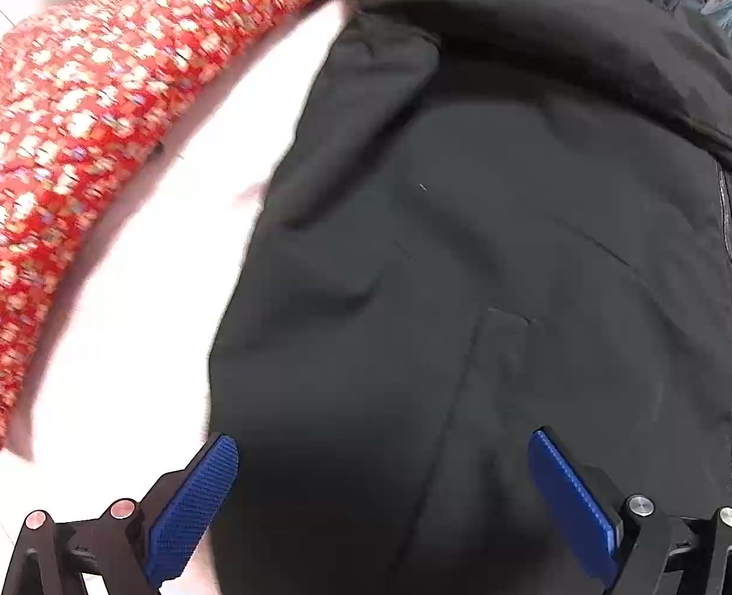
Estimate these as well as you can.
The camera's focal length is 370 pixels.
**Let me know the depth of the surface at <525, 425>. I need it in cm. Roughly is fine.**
The depth is 16 centimeters.

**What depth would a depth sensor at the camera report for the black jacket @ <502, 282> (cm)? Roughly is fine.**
17 centimeters.

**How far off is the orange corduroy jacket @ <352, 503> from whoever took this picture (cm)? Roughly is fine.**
I can't find the orange corduroy jacket in this picture.

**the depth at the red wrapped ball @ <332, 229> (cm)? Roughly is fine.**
I can't see the red wrapped ball here.

